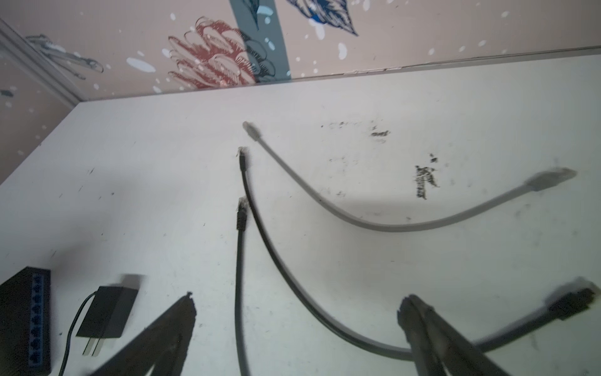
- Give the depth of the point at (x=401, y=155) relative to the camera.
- The camera is 0.298 m from the point at (x=401, y=155).
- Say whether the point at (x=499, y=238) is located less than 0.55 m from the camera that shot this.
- Yes.
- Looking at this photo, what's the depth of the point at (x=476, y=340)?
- About 0.187 m.
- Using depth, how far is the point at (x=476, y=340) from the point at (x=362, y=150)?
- 0.228 m or so.
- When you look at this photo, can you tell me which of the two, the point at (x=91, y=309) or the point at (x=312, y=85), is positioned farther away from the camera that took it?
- The farther one is the point at (x=312, y=85).
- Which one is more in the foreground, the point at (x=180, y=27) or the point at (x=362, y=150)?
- Should be the point at (x=362, y=150).
